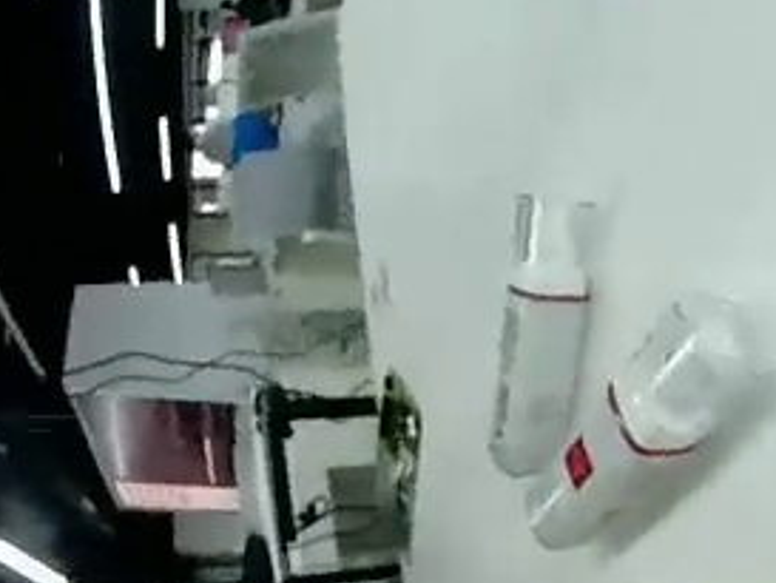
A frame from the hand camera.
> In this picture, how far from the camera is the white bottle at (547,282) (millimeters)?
Approximately 231 mm
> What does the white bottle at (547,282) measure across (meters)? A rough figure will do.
Approximately 0.03 m
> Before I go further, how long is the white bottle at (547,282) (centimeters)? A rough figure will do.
Approximately 12 cm
